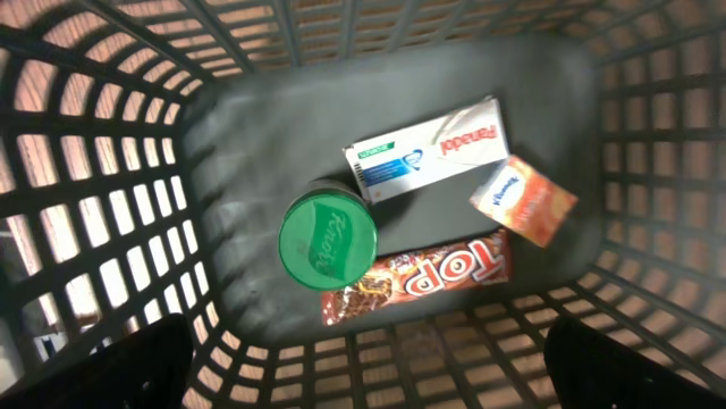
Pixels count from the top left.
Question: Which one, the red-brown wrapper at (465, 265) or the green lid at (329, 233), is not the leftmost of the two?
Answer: The red-brown wrapper

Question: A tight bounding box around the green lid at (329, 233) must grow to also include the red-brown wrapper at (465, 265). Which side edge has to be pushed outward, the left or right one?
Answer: Right

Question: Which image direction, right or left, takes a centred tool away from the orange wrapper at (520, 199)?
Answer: Left

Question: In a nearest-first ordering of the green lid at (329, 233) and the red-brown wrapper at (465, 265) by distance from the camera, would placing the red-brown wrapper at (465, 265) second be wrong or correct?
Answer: Correct

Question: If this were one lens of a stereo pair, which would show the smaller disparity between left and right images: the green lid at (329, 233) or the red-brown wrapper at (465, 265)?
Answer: The red-brown wrapper

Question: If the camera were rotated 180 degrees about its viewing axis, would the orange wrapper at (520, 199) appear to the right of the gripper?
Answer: No

